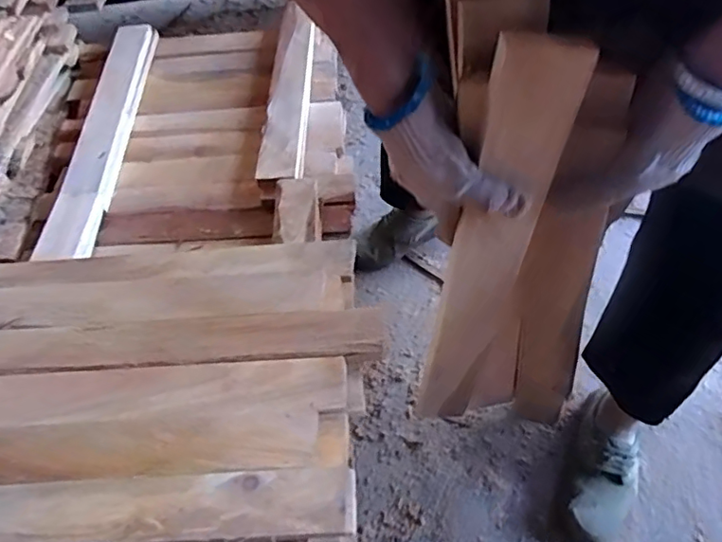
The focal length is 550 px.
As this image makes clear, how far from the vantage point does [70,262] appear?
2.587 ft

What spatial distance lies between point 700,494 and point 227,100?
3.393 ft

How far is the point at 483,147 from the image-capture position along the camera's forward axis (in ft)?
1.338

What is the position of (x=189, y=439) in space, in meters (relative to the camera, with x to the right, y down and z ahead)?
(-0.180, 0.178, 0.580)

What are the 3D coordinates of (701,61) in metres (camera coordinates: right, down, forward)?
(0.224, -0.138, 0.364)

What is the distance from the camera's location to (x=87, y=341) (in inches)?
26.40

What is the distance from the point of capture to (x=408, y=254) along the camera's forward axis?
3.397 feet

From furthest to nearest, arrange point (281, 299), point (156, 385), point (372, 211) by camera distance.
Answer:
point (372, 211) → point (281, 299) → point (156, 385)

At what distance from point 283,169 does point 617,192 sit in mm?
568

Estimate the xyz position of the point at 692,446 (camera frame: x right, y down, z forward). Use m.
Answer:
(0.482, 0.256, 0.778)

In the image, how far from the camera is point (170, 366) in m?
0.634

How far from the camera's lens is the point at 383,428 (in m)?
0.831

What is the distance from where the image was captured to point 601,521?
27.90 inches

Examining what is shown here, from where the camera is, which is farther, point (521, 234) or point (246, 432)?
point (246, 432)

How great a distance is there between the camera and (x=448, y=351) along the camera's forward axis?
59.8 centimetres

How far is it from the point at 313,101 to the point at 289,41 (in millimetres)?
158

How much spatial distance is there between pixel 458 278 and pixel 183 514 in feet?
1.156

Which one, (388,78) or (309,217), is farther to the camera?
(309,217)

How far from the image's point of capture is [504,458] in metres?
0.788

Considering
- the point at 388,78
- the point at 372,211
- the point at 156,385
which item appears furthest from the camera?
the point at 372,211

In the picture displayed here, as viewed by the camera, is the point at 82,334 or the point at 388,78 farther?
the point at 82,334

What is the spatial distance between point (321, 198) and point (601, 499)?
1.929 ft

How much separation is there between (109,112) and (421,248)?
0.616 m
